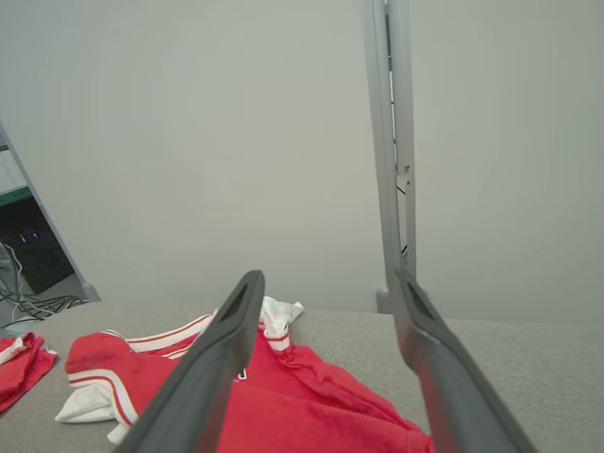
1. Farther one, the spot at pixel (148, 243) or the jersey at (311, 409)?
the spot at pixel (148, 243)
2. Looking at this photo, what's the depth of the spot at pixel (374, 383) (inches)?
roughly 11.6 inches
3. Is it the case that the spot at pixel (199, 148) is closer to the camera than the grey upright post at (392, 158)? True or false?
false
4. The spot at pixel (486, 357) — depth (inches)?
roughly 12.0 inches
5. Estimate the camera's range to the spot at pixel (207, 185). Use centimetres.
roughly 69.3 centimetres
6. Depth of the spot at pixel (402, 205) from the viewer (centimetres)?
roughly 58.2 centimetres
